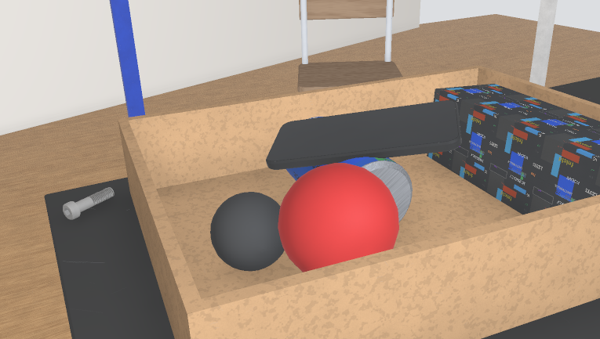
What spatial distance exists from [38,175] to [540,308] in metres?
2.69

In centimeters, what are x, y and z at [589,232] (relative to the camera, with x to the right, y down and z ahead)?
(17.6, 3.8, 34.5)

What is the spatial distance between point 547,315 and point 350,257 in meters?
0.13

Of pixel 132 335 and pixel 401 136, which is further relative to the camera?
pixel 401 136

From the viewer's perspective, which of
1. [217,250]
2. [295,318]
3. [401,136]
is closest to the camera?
[295,318]

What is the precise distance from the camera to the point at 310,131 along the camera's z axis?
47.9 cm

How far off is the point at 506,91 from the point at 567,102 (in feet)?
0.18

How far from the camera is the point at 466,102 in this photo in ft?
1.68

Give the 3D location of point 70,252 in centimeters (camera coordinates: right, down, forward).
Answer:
(-18.1, 6.6, 44.6)

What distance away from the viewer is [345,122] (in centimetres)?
47.8

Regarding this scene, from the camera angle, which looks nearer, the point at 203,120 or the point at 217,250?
the point at 217,250

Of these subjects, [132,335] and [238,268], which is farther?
[238,268]

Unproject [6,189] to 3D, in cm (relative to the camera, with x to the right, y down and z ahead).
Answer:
(-132.0, 9.2, 253.1)

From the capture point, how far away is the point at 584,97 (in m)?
0.77

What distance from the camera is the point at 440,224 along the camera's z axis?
46.3 centimetres

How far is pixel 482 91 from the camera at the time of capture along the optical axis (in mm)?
550

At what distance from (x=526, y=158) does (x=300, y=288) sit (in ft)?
0.86

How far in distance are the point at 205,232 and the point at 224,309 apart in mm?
205

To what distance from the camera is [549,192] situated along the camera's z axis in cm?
43.5

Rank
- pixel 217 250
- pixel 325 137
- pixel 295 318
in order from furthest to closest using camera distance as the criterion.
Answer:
pixel 325 137 > pixel 217 250 > pixel 295 318

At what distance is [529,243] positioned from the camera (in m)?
0.33

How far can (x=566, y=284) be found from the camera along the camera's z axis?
14.03 inches

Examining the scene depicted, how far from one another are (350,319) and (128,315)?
0.528ft
